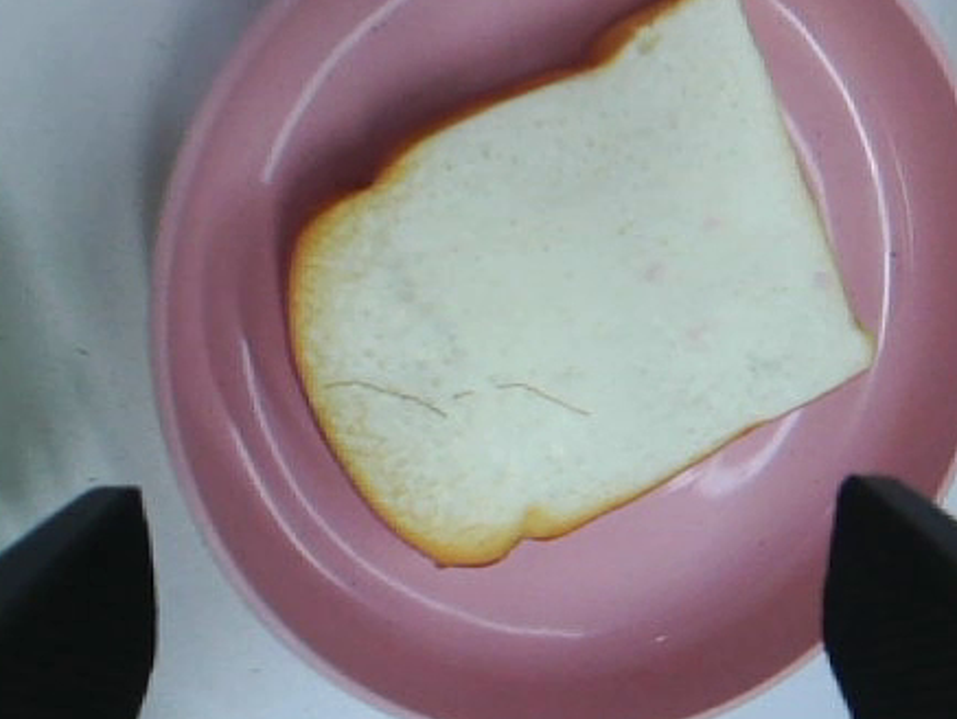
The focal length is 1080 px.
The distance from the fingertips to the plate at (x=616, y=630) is 0.185m.
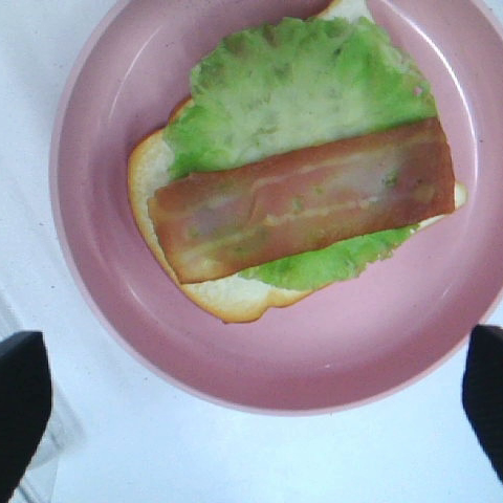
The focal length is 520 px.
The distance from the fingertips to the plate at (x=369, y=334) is 0.152m.
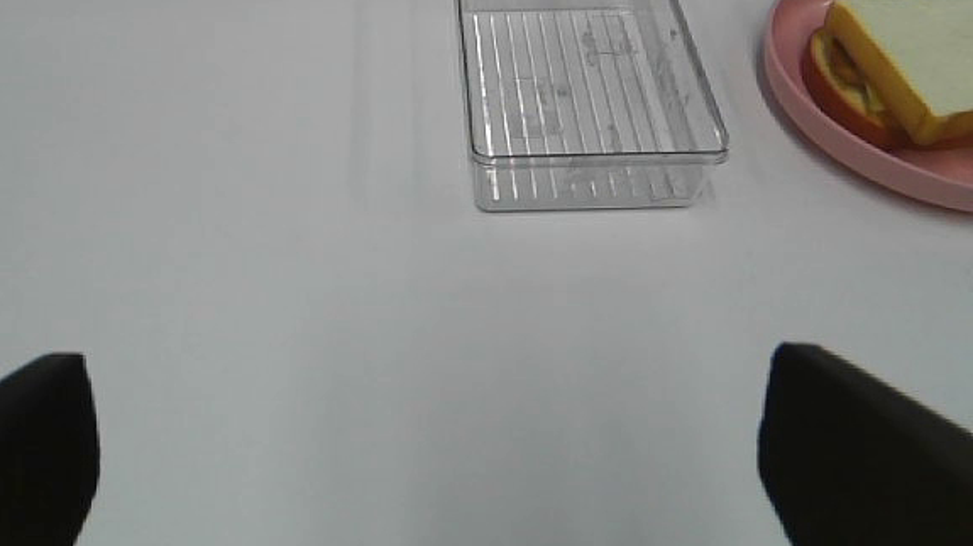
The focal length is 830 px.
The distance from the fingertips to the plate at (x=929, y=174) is 0.415m.
